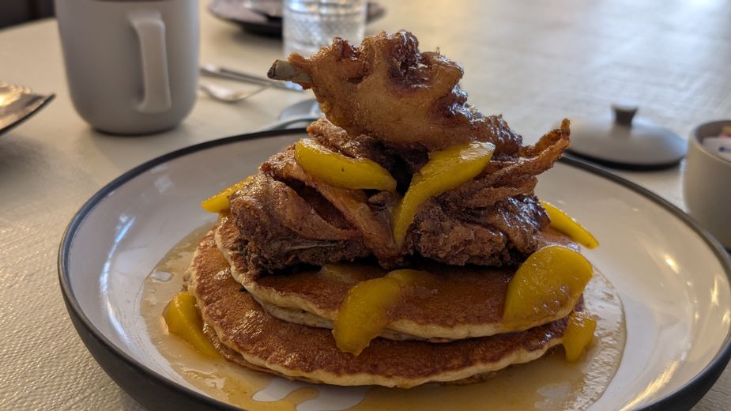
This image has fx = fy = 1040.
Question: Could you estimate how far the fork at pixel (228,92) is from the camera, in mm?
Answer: The camera is 657 millimetres from the fork at pixel (228,92).

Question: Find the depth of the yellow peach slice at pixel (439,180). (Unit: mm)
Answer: Close to 389 millimetres.

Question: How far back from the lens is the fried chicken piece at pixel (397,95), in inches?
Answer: About 15.5 inches from the camera.

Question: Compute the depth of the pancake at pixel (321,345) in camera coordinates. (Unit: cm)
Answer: 38.4 centimetres or so.

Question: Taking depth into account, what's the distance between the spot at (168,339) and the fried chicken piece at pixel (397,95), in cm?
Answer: The distance is about 12.7 centimetres.

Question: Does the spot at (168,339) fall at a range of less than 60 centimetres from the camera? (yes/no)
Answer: yes

